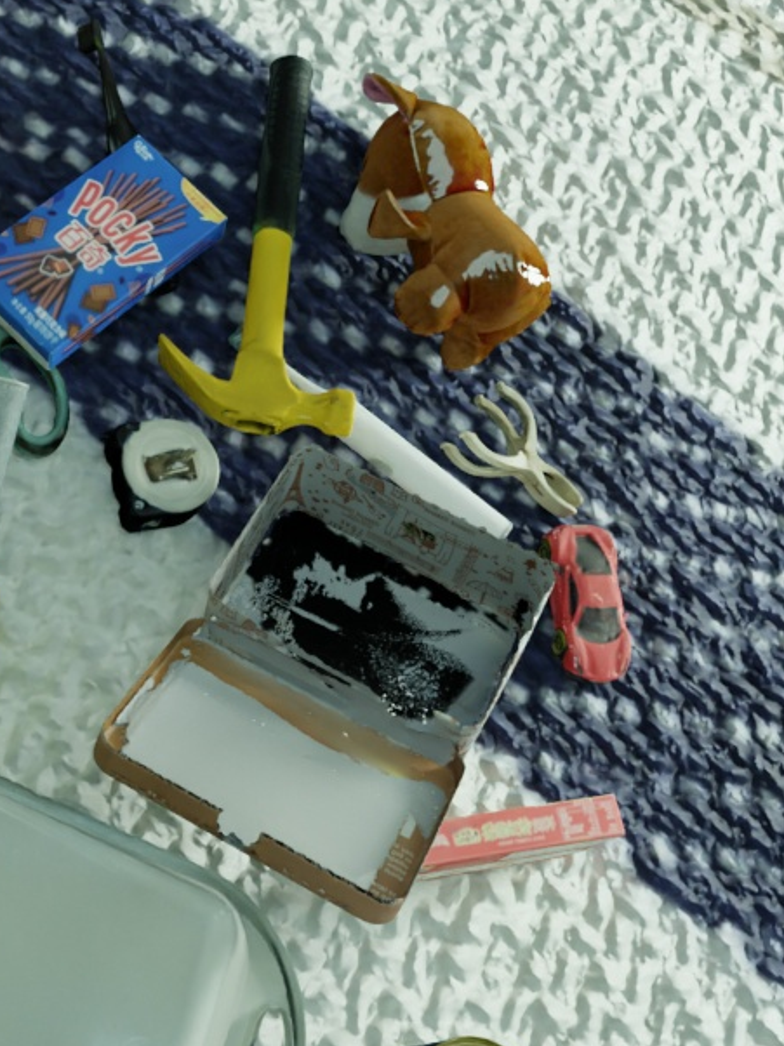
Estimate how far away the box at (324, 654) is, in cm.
89.7
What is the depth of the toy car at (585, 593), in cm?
103.9
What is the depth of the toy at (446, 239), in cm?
108.0
